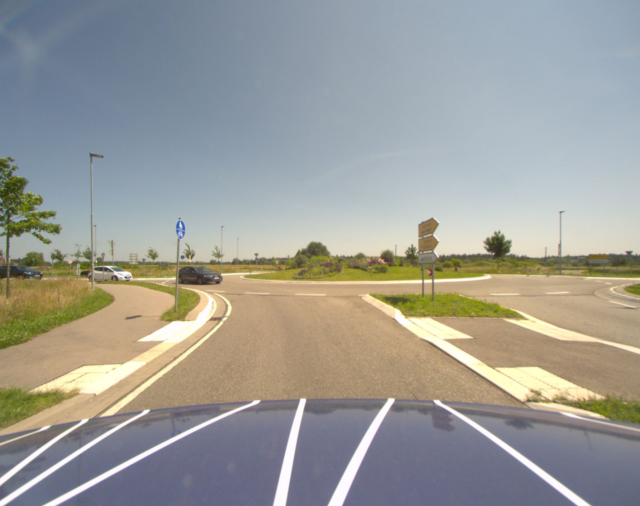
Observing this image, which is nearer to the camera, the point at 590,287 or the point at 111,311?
the point at 111,311

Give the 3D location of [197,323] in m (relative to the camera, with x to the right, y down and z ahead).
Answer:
(-3.38, 1.93, 6.85)

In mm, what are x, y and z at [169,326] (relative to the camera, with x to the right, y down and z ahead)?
(-4082, 1991, 6681)

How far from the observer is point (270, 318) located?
307 inches

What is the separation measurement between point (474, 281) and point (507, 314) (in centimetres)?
1435

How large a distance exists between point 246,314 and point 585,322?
9531 millimetres

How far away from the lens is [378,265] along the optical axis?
85.7 ft

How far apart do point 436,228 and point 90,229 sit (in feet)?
59.2

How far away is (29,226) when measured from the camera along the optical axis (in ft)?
31.5

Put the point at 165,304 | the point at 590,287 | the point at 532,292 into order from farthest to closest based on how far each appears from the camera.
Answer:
the point at 590,287 > the point at 532,292 > the point at 165,304

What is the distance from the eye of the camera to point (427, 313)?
746 cm

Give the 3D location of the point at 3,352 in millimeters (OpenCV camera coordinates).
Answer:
(-6167, 1929, 4565)

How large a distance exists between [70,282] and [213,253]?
44263mm

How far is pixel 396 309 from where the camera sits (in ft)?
26.3

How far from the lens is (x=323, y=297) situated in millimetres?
12149

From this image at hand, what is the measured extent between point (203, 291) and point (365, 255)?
24018mm

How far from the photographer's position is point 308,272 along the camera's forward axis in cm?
2244

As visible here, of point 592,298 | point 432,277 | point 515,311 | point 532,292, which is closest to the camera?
point 515,311

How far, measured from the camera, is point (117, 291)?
1611 cm

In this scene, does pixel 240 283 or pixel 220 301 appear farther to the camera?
pixel 240 283

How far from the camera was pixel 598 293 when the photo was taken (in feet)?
45.3

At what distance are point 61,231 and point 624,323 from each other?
18.9m

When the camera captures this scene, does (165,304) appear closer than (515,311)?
No
